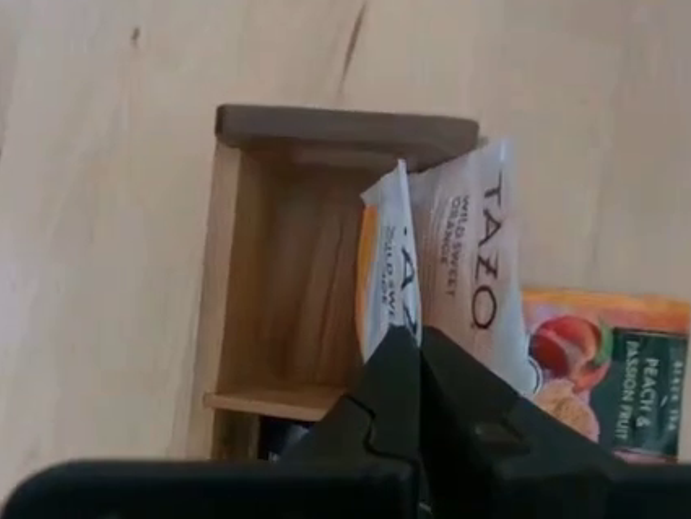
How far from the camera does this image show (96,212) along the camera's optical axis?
211 mm

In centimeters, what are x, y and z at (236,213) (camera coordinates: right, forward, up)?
(-3.2, 15.5, 1.3)

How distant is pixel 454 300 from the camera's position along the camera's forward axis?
12.2cm

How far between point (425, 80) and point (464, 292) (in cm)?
10.6

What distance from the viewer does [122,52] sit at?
8.35 inches

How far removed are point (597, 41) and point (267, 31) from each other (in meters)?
0.123

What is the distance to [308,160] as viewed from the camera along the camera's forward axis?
158mm

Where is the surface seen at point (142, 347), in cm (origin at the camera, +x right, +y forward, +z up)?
(-8.0, 20.6, -3.4)

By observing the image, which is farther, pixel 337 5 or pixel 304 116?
pixel 337 5

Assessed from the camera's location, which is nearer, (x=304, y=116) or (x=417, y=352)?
(x=417, y=352)

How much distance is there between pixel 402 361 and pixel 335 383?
0.111 meters

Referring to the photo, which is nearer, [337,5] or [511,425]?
[511,425]

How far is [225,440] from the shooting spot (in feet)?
0.523

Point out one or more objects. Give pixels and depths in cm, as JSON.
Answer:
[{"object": "orange peach-printed packet", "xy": [599, 370], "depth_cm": 18.1}]

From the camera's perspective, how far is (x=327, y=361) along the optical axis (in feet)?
0.631

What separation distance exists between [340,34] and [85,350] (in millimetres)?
159

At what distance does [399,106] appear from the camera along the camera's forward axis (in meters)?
0.197

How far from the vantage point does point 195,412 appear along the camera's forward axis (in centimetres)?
15.3
